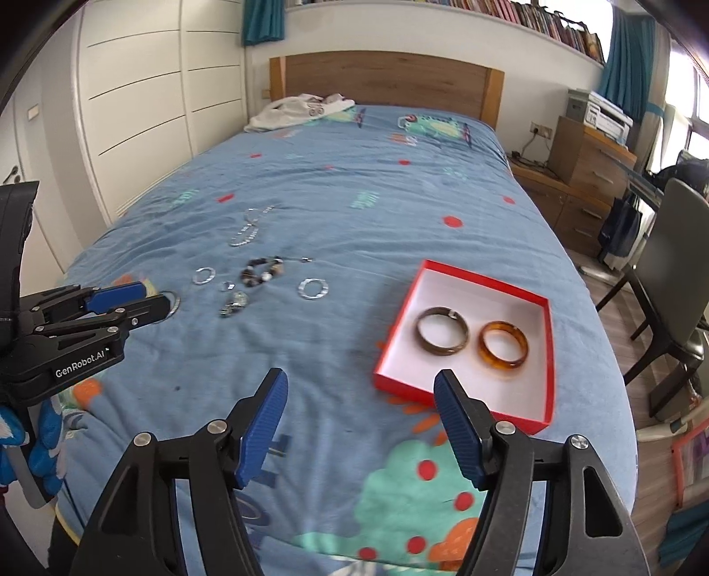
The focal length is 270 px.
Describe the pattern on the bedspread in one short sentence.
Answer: It is blue with colorful printed shapes, including red dots and green patches.
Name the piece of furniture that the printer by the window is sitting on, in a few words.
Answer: A wooden cabinet with drawers
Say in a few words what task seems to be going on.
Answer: Sorting jewelry into a box
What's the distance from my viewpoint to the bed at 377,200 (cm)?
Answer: 59.9 centimeters.
